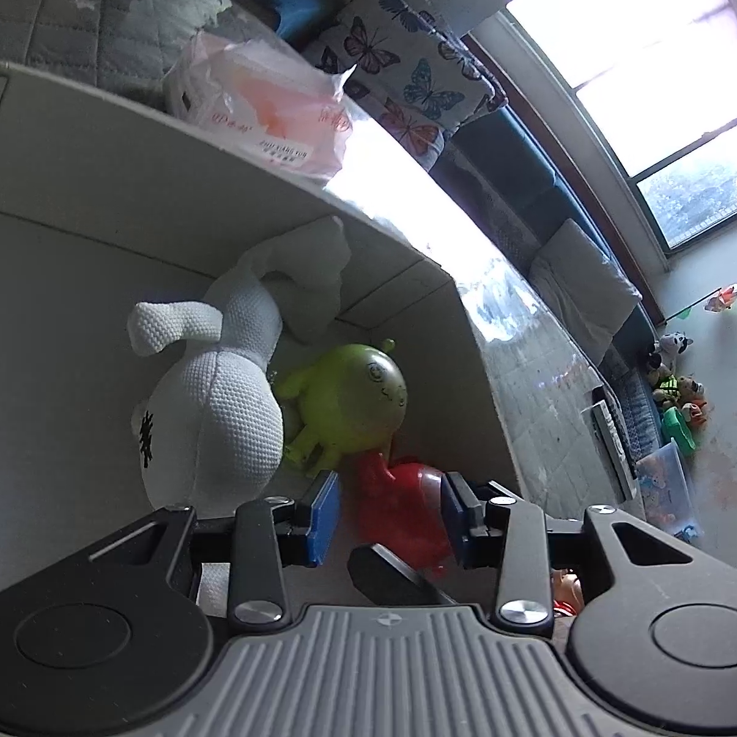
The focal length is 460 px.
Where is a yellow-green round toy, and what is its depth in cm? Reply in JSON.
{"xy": [352, 396], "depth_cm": 18.6}
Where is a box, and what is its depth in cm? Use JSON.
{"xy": [53, 202], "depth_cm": 13.5}
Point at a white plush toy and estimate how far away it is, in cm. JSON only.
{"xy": [210, 426], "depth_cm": 12.4}
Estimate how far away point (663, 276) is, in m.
2.67
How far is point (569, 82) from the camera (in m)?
2.08
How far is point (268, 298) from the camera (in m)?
0.17
